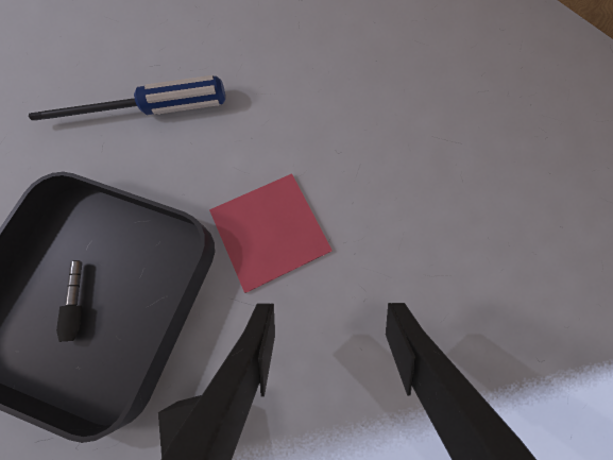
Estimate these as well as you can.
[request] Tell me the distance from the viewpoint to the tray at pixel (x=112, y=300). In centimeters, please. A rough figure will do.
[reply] 21 cm.
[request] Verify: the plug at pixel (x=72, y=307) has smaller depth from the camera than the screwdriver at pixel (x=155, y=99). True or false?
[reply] True.
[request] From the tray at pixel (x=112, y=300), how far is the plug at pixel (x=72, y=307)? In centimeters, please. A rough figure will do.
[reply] 2 cm.
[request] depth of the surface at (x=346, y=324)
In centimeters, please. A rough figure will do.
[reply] 21 cm.
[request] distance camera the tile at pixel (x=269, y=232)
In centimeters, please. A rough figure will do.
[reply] 22 cm.
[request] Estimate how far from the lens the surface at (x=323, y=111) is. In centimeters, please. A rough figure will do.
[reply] 26 cm.
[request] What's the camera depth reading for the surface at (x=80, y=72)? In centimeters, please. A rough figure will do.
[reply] 27 cm.
